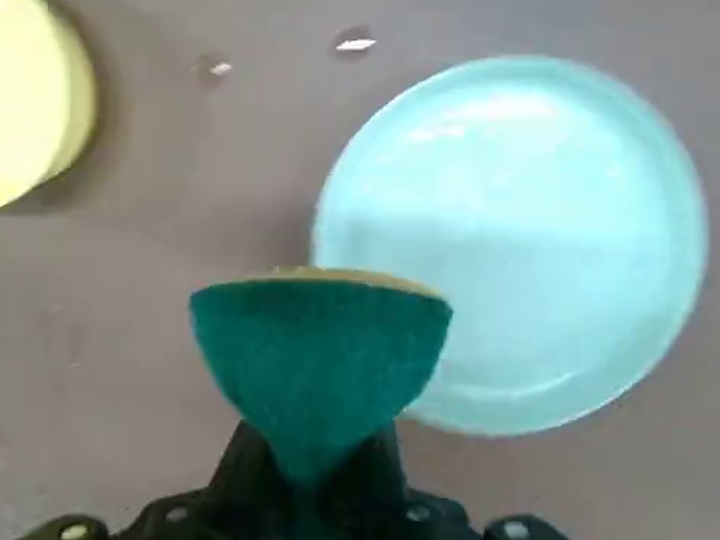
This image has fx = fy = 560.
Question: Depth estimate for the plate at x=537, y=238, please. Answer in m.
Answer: 0.283 m.

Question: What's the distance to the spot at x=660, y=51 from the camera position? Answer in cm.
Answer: 26.4 cm.

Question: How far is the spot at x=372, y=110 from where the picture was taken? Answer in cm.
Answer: 27.9 cm.

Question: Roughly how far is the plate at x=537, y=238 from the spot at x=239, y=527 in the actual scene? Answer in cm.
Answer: 22.0 cm.

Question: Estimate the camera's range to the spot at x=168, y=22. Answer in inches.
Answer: 11.0 in.

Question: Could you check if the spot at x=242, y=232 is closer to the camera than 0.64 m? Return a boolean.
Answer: True

